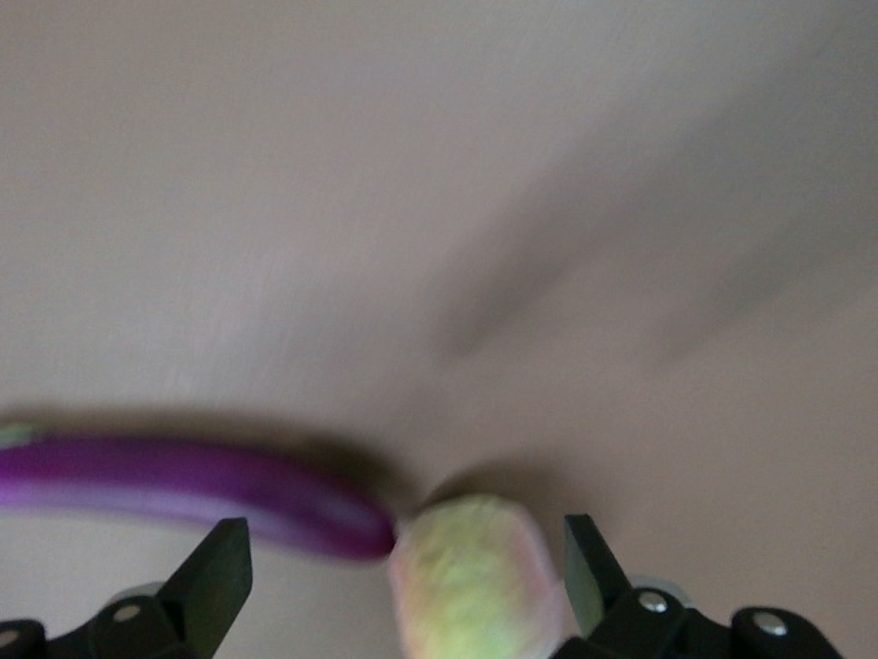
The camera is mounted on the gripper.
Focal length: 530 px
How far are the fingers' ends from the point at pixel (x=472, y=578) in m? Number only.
0.054

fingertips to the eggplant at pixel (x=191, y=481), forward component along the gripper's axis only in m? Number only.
0.080

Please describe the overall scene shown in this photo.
A long, glossy purple eggplant lies on a plain, pale surface beside a blurry, rounded object in yellow-green and pink. Two black gripper jaws reach in from the bottom edge, and soft shadows fall across the upper right.

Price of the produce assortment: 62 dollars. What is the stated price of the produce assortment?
62 dollars

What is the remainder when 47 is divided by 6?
The remainder is 5.

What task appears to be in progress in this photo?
A gripper appears to be positioned to pick up an item from the surface.

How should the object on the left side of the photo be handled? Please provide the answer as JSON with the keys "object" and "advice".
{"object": "eggplant", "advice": "Grip it gently across its narrow width, near the middle, to avoid bruising the skin."}

